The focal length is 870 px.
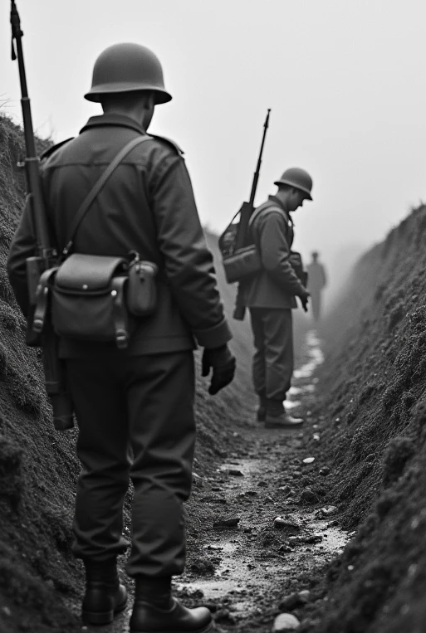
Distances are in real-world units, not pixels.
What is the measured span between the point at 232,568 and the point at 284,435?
16.9 feet

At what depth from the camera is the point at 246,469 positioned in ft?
27.3

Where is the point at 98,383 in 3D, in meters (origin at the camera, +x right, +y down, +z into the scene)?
(-0.55, 0.32, 4.18)

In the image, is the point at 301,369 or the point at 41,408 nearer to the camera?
the point at 41,408

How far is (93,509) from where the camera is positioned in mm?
4192

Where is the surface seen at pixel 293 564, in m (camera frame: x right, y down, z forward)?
(0.48, 1.46, 5.13)

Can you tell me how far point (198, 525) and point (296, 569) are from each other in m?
1.22

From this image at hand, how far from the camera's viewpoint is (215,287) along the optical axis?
4.19 meters

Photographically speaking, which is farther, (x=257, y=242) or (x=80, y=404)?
(x=257, y=242)

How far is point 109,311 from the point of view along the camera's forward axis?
3.91m

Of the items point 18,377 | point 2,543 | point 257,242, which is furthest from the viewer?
point 257,242

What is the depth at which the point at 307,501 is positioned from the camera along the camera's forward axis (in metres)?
6.56

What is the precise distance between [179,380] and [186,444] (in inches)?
12.1

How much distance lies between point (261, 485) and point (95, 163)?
4113 millimetres

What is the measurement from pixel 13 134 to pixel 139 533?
5274 millimetres

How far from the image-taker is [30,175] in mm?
4283

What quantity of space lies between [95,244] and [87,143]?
50 cm

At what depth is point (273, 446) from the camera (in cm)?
955

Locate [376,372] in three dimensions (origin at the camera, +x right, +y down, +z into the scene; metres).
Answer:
(1.59, 0.55, 8.44)

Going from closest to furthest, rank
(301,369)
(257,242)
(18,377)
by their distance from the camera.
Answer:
(18,377)
(257,242)
(301,369)

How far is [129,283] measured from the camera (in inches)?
156

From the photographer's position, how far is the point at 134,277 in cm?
393

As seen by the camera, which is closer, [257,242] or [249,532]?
[249,532]
